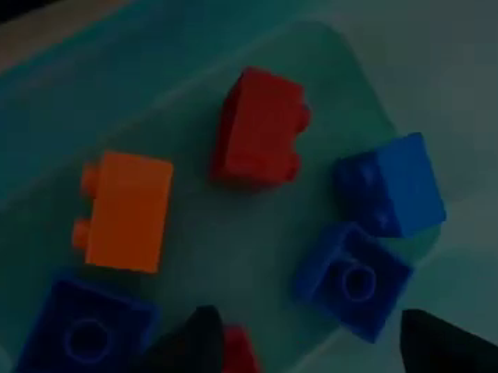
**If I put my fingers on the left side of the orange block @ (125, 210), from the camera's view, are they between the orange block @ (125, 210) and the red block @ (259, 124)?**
No

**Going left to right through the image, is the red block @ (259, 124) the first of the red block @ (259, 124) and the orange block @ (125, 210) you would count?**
No

